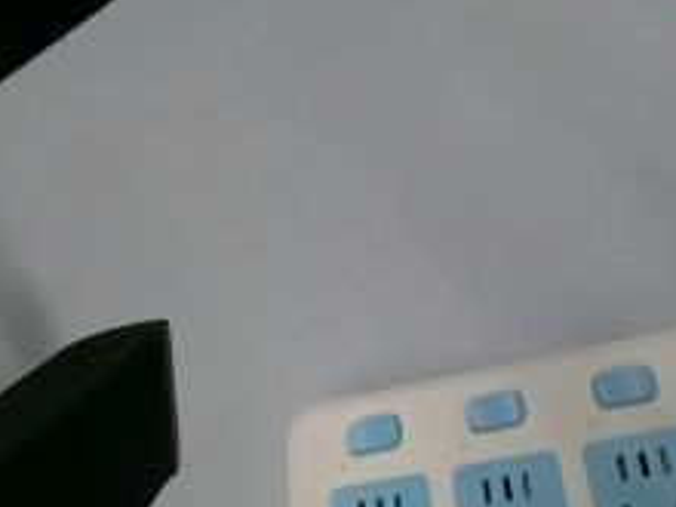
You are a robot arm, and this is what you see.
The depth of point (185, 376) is 30 cm.
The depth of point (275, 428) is 27 cm.
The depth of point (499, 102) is 30 cm.
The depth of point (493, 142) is 30 cm.
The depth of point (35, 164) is 41 cm.
